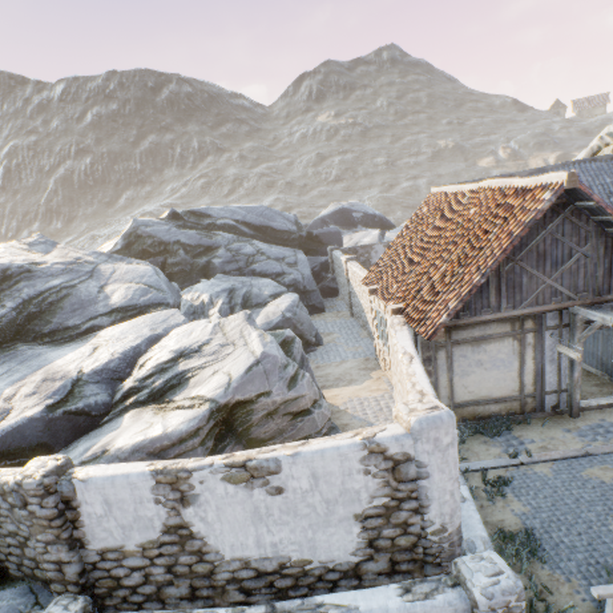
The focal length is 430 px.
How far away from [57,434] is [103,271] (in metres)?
10.8

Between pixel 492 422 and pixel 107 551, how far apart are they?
946cm

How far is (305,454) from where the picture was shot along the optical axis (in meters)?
6.17

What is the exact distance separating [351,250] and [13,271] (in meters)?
19.7

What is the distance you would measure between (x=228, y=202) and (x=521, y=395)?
66.0 m

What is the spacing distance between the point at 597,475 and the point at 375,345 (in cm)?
852

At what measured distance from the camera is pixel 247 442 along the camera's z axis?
33.0ft

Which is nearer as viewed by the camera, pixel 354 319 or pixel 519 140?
pixel 354 319

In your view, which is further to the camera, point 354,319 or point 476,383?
point 354,319

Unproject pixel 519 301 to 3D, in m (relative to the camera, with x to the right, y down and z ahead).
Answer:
(4.97, -0.08, 10.72)

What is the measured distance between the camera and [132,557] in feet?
20.8

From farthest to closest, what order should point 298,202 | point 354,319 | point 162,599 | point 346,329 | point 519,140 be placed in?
point 519,140 > point 298,202 > point 354,319 > point 346,329 > point 162,599

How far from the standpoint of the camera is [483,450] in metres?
10.6

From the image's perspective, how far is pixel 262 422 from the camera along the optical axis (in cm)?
1021

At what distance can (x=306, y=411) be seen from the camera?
35.5 ft

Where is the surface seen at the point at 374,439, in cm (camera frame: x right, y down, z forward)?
(96, 195, 620)

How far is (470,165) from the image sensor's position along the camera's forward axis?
252 ft

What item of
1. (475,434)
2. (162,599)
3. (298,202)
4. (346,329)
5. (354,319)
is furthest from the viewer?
(298,202)

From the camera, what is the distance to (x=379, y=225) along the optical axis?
38.3 metres

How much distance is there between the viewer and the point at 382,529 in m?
6.52

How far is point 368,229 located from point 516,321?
26235 millimetres

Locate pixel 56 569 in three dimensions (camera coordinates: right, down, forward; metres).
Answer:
(-4.01, 4.23, 6.16)

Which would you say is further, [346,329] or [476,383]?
[346,329]
